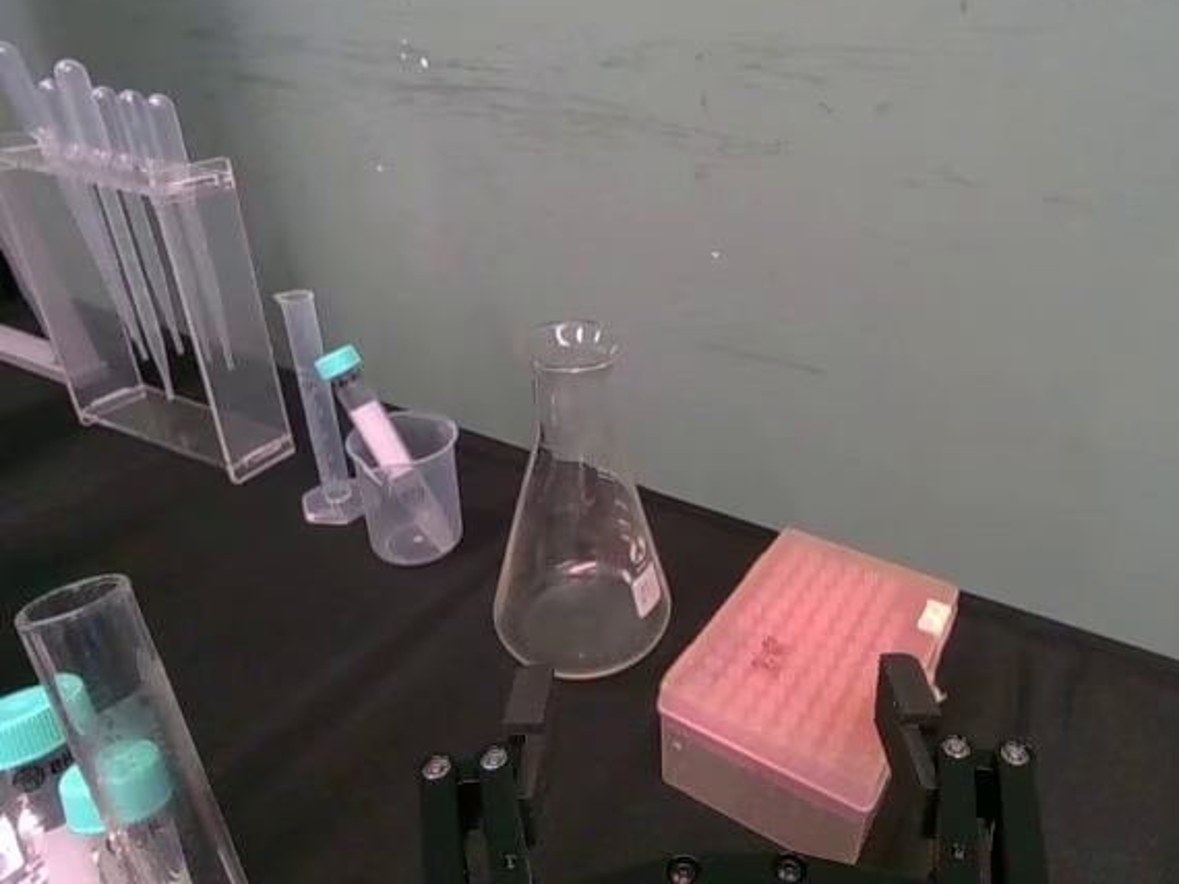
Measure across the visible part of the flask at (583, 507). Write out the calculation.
Real size ≈ 16.0 cm
Edge pixels: (583, 321), (583, 678)
Size in the image = 678 − 321 = 357 px
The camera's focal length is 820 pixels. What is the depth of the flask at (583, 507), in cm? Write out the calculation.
Distance from the camera = focal length × real size / size in the image = 820 × 16.0 / 357 = 36.8 cm
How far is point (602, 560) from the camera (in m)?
0.357
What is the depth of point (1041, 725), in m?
0.354
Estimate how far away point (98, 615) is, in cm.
15.3
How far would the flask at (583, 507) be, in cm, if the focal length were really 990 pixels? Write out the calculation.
Distance from the camera = focal length × real size / size in the image = 990 × 16.0 / 357 = 44.4 cm
